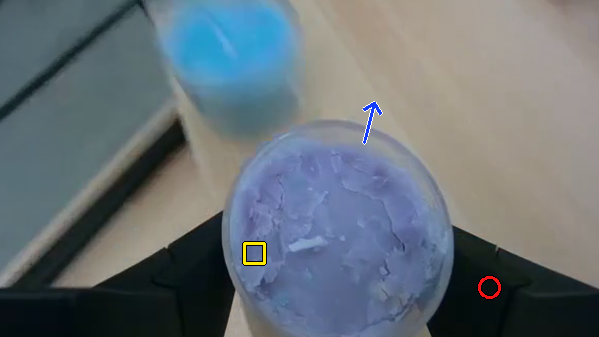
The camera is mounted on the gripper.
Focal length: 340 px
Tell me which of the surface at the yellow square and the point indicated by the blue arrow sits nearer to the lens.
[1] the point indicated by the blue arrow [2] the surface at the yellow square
2
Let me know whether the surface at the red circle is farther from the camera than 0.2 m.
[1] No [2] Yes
1
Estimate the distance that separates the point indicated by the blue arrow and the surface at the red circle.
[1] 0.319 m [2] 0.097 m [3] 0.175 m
2
